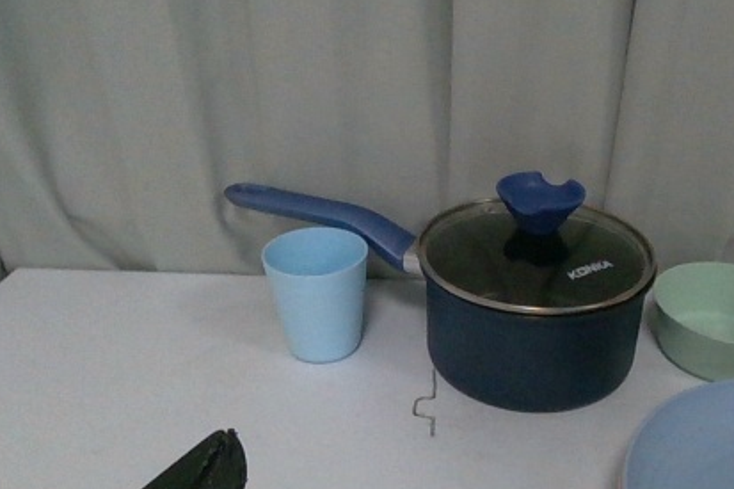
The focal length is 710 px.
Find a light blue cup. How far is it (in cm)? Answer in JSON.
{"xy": [303, 290], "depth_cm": 49.8}
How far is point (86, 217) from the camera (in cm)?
61.5
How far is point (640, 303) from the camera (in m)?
0.49
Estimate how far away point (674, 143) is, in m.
0.55
